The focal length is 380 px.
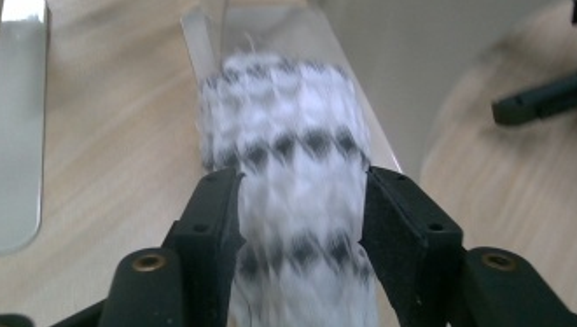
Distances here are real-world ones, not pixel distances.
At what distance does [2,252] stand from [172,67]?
0.360ft

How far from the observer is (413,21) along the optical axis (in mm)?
168

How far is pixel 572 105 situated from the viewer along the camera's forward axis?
0.196 m

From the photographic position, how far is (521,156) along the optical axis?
215 millimetres

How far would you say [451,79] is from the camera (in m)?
0.154

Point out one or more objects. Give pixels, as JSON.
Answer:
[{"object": "cloth", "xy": [292, 228]}]

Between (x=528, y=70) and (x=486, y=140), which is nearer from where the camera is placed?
(x=486, y=140)

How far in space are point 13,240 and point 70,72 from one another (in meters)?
0.082

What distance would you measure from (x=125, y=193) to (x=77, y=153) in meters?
0.027

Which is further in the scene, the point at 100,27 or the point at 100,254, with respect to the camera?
the point at 100,27

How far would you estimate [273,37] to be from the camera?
217 millimetres

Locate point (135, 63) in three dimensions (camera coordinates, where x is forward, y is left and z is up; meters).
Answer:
(0.184, 0.076, 0.049)

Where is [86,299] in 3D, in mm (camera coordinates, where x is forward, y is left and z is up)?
(127, 71, -48)

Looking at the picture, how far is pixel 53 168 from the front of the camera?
14.7 cm

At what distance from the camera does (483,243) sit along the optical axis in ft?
0.589

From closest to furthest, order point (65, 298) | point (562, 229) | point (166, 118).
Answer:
point (65, 298) → point (166, 118) → point (562, 229)

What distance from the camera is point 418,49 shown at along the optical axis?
168mm
